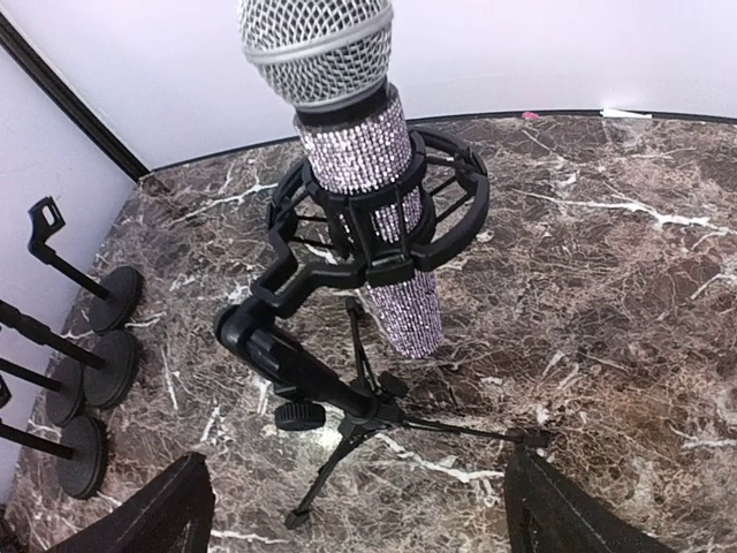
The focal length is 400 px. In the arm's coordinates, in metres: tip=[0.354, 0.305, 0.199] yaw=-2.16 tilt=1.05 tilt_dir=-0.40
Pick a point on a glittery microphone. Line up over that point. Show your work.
Glittery microphone: at (320, 52)
Spot straight below the gripper: (448, 491)
Gap right in the image ≈ 0.008 m, ignoring height (the point only appears left of the landing spot because of the viewpoint)
Gap up in the image ≈ 0.107 m
Image right, in the arm's axes = (cos(yaw), sin(yaw)) = (cos(-2.16), sin(-2.16)) = (-0.556, -0.831)
Image up, in the arm's axes = (-sin(yaw), cos(yaw)) = (0.831, -0.556)
Move = gap right × image right + gap up × image up = 0.008 × (-0.556, -0.831) + 0.107 × (0.831, -0.556) = (0.084, -0.066) m
Goal = tip + move = (0.354, 0.305) + (0.084, -0.066) = (0.438, 0.239) m
Distance to move = √(0.084² + (-0.066)²) = 0.107 m
Lined up to begin with (within 0.02 m)? 0.107 ≥ 0.02, so no
